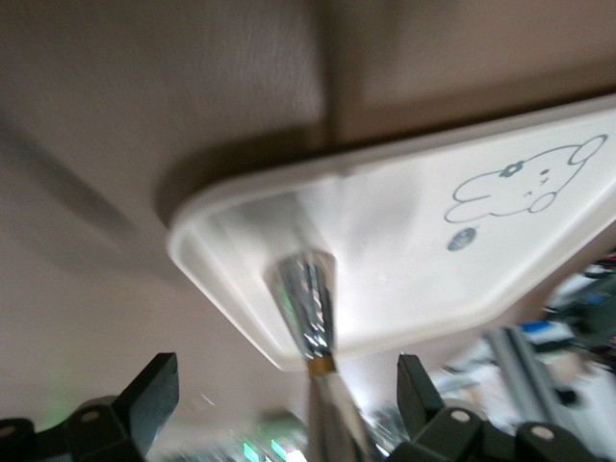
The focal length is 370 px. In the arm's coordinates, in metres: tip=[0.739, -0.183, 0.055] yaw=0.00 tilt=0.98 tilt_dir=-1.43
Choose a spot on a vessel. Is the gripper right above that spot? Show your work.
Vessel: at (307, 308)
Going straight down, the gripper lands at: (266, 267)
Offset right in the image: about 0.016 m
Offset up in the image: about -0.001 m
Image right, in the arm's axes = (cos(yaw), sin(yaw)) = (cos(0.00), sin(0.00)) = (1.000, 0.000)
Image up, in the arm's axes = (-sin(yaw), cos(yaw)) = (0.000, 1.000)
Move = offset right * image right + offset up * image up = 0.016 * (1.000, 0.000) + (-0.001) * (0.000, 1.000) = (0.016, -0.001) m
Goal = tip + move = (0.739, -0.183) + (0.016, -0.001) = (0.755, -0.184) m
Length of the move = sqrt(0.016^2 + (-0.001)^2) = 0.016 m
Lined up (within 0.02 m)? 0.016 < 0.02, so yes
